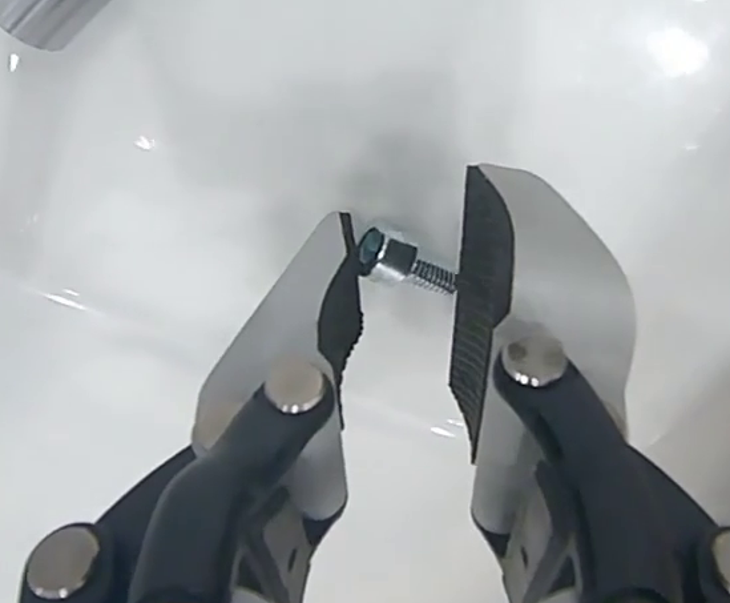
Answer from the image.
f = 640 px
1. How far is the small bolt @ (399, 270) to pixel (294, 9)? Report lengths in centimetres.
6.0 cm
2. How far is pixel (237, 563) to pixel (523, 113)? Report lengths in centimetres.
9.1 cm
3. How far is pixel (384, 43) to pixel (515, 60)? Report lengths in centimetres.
2.5 cm
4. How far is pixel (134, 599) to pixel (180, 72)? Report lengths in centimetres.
9.0 cm
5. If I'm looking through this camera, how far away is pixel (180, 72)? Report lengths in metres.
0.122 m
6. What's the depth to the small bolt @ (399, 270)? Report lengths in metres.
0.144 m
